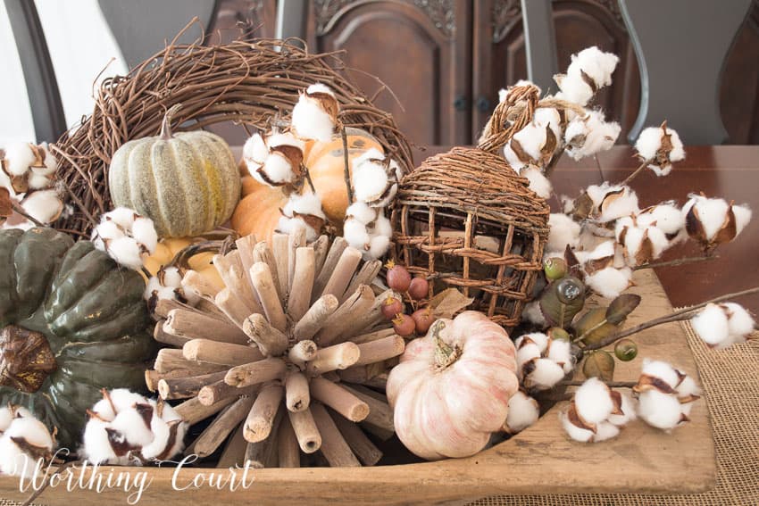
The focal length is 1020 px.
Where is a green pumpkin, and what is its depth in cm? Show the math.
Location: (177, 180)
Edge pixels: (110, 168), (239, 192)
Apparent size = √((239 - 110)² + (192 - 168)²) = 131 px
True size ≈ 14.0 cm
Depth = focal length × true size / apparent size = 1020 × 14.0 / 131 = 109.0 cm
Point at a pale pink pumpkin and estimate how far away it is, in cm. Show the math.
Location: (454, 387)
Edge pixels: (418, 455), (487, 319)
Apparent size = √((487 - 418)² + (455 - 319)²) = 153 px
True size ≈ 12.7 cm
Depth = focal length × true size / apparent size = 1020 × 12.7 / 153 = 84.7 cm
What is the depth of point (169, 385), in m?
0.869
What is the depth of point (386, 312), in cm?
93.5
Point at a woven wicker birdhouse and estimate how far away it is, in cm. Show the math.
Location: (474, 224)
Edge pixels: (463, 147), (494, 320)
Apparent size = √((494 - 463)² + (320 - 147)²) = 176 px
True size ≈ 16.8 cm
Depth = focal length × true size / apparent size = 1020 × 16.8 / 176 = 97.4 cm
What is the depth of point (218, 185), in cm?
110.9
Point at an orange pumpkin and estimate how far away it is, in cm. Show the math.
Location: (321, 176)
Edge pixels: (234, 228), (377, 140)
Apparent size = √((377 - 234)² + (228 - 140)²) = 168 px
True size ≈ 18.7 cm
Depth = focal length × true size / apparent size = 1020 × 18.7 / 168 = 113.5 cm
